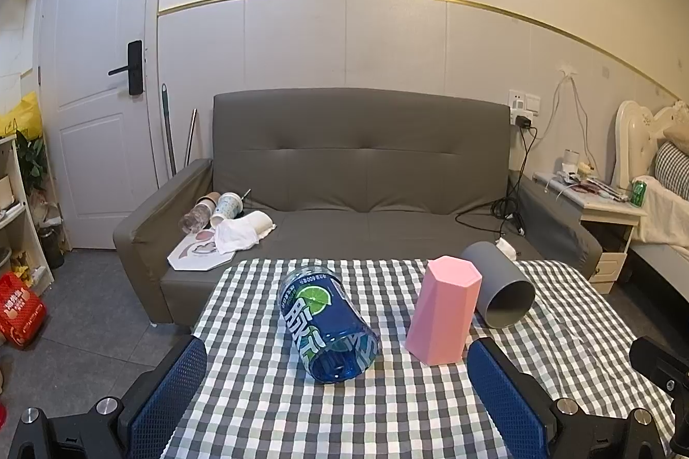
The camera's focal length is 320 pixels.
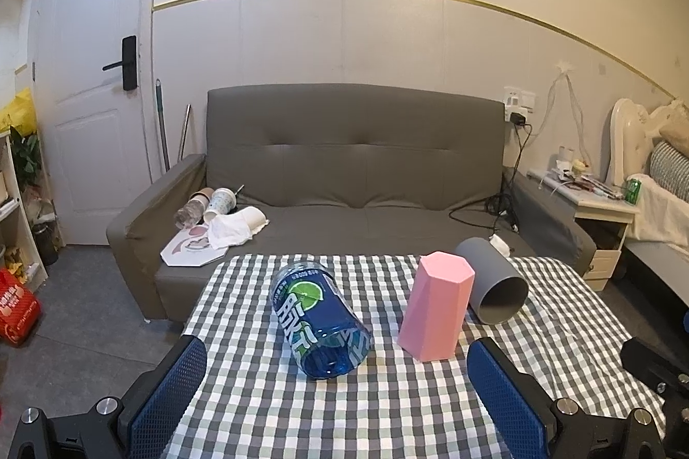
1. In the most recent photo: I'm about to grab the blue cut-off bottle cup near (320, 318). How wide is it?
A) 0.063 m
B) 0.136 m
A) 0.063 m
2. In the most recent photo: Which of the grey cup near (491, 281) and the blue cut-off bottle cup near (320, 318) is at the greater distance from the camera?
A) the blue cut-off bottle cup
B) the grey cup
B) the grey cup
